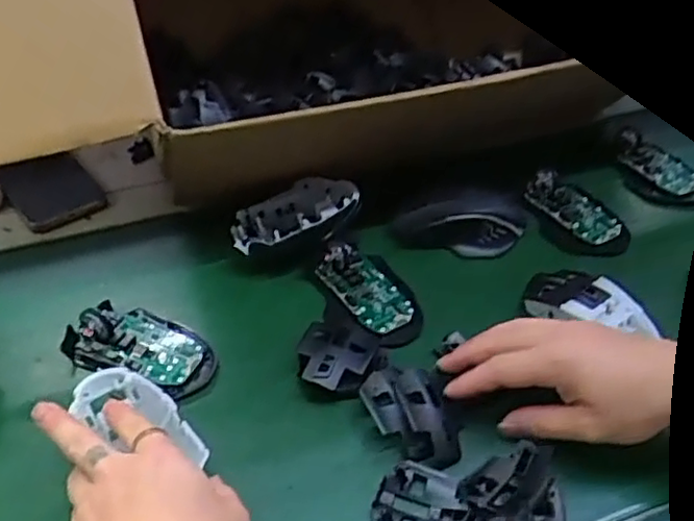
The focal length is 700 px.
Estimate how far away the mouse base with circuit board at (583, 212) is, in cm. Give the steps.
Endpoints: (526, 185), (625, 251)
Actual size ≈ 11.0 cm
Apparent size = √((625 - 526)² + (251 - 185)²) = 119 px
Depth = focal length × actual size / apparent size = 700 × 11.0 / 119 = 64.7 cm
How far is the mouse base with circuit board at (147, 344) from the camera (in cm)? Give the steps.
Endpoints: (67, 325), (214, 375)
Actual size ≈ 11.8 cm
Apparent size = √((214 - 67)² + (375 - 325)²) = 155 px
Depth = focal length × actual size / apparent size = 700 × 11.8 / 155 = 53.3 cm
